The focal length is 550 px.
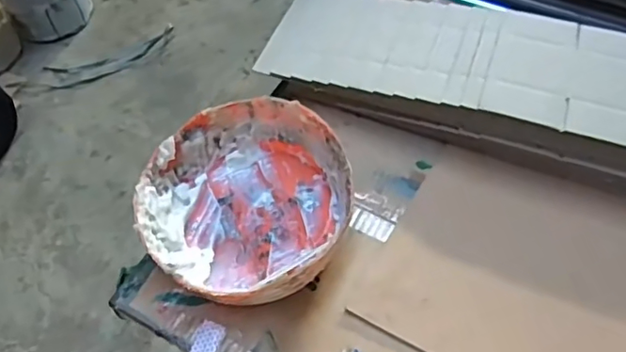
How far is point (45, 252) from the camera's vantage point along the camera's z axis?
1.410m

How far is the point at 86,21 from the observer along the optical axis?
189.7 cm

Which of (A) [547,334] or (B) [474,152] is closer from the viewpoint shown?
(A) [547,334]

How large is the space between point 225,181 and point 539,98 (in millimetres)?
301

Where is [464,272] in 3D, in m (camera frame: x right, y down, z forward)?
(0.130, 0.083, 0.471)

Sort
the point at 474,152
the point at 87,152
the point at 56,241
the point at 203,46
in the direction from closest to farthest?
the point at 474,152 < the point at 56,241 < the point at 87,152 < the point at 203,46

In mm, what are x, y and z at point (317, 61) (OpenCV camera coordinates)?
(4, -117, 562)

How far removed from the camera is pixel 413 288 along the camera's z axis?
1.516 ft

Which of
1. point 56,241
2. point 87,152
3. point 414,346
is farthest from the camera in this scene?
point 87,152

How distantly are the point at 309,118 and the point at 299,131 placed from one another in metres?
0.024

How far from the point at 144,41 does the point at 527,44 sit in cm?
154.6

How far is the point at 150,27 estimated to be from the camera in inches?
74.42

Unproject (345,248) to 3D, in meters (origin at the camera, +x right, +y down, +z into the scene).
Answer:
(0.029, 0.065, 0.486)

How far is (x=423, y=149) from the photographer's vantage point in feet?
1.795

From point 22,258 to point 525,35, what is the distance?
1.333 meters

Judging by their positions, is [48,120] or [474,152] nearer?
[474,152]

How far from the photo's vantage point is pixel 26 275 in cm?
138.1

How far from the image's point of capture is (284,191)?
52.1 cm

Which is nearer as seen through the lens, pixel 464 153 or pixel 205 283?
pixel 205 283

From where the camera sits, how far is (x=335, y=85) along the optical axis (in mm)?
541

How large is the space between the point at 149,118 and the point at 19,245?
49.6 centimetres

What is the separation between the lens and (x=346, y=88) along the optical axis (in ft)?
1.764

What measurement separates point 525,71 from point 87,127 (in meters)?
1.414
